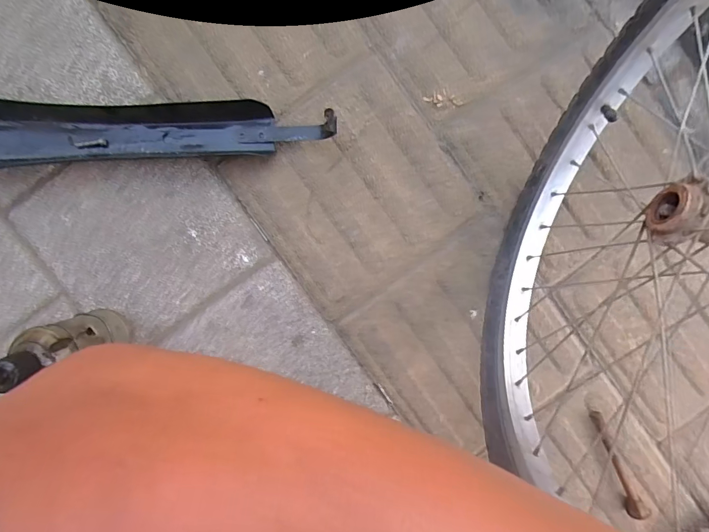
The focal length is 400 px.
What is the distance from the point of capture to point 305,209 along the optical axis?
0.500 m

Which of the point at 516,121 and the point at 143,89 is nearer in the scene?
the point at 143,89

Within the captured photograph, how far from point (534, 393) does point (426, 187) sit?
0.998 ft

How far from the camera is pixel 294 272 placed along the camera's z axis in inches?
19.78

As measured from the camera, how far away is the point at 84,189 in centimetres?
46.5

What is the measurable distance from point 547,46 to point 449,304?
0.346m

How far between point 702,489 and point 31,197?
94.0 cm

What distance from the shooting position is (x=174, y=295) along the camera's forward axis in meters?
0.488

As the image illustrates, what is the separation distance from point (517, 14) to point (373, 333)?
438mm

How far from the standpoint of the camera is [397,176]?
51.5 cm

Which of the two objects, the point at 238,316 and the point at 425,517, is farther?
the point at 238,316

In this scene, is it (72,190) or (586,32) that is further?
(586,32)

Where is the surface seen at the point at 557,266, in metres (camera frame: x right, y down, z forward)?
(0.258, 0.001, 0.548)

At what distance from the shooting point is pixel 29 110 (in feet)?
1.381

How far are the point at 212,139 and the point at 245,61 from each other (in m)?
0.106

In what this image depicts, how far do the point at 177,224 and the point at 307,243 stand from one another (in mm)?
164

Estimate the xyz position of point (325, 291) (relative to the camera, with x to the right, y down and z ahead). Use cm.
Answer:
(-3.9, 3.3, 50.6)

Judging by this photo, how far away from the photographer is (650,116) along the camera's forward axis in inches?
21.70

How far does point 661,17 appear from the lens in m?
0.381

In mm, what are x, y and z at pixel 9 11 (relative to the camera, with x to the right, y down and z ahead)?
(-420, -310, 442)

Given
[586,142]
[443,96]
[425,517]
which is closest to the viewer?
[425,517]

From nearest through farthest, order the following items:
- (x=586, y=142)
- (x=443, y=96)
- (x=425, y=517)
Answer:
(x=425, y=517), (x=586, y=142), (x=443, y=96)

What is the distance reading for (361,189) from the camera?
51.0 centimetres
